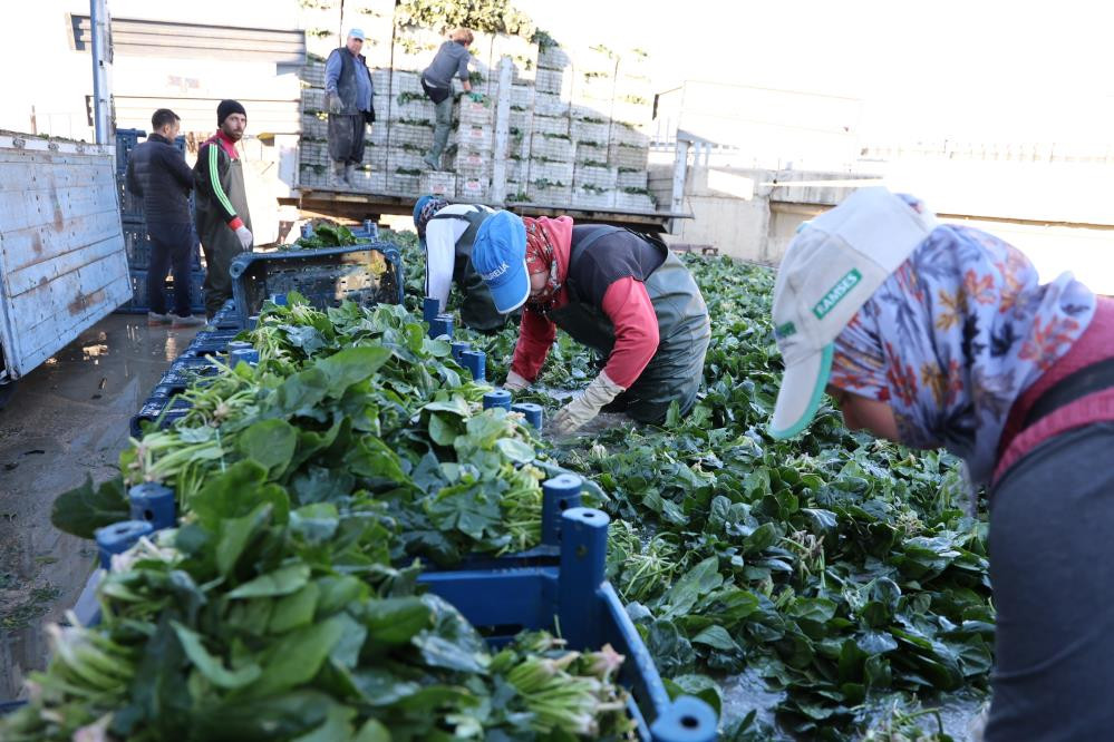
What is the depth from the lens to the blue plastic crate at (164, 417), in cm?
182.0
